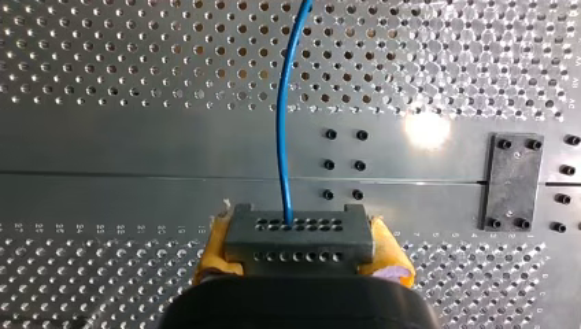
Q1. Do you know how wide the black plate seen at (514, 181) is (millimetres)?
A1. Roughly 50 mm.

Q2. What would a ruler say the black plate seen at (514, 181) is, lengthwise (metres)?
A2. Roughly 0.097 m.

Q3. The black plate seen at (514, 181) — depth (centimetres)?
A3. Roughly 41.4 cm.

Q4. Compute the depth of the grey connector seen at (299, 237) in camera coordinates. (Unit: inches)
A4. Roughly 4.5 in.

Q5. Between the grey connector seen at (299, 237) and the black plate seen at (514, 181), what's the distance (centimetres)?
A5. Roughly 37.3 cm.

